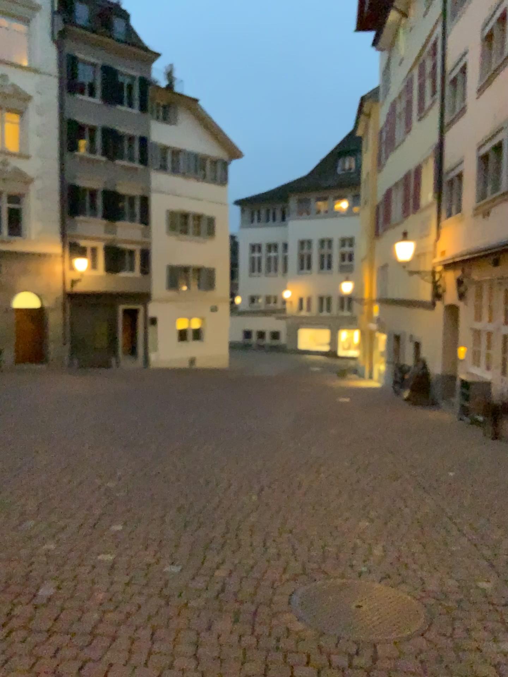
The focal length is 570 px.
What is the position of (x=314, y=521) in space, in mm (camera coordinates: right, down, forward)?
(487, 1493, 4461)

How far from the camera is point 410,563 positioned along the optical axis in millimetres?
3678

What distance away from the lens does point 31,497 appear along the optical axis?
4656mm

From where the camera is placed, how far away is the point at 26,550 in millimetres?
3553

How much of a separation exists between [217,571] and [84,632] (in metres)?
0.96

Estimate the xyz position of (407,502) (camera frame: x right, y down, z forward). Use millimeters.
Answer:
(1359, 1508, 4992)

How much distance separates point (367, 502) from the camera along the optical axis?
497cm

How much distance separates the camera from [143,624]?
8.92 ft

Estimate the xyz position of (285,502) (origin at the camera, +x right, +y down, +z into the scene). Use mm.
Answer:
(284, 1483, 4910)

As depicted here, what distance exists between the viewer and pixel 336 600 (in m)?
3.09

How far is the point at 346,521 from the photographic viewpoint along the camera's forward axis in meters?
4.48

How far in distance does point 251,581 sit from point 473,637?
47.0 inches

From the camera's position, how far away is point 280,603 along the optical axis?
302 cm

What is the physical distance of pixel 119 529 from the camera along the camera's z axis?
4.04 meters
